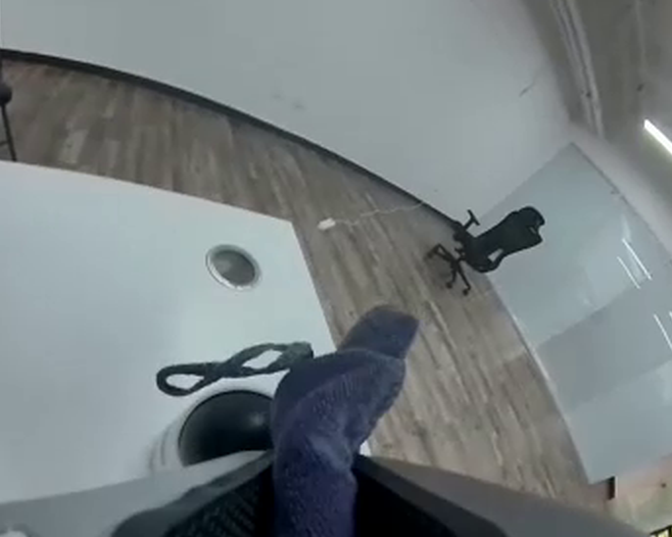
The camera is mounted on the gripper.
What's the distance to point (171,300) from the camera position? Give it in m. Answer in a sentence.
I'd estimate 0.25 m.
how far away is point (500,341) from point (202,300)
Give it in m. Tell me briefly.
About 3.37 m apart.
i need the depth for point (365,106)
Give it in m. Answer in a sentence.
It's 2.73 m away.
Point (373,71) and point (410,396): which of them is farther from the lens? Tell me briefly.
Farther: point (373,71)
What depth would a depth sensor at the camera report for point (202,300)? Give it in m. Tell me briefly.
Approximately 0.27 m.
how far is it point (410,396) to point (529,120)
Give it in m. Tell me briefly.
Just about 3.77 m.
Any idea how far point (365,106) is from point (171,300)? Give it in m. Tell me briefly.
About 2.98 m apart.
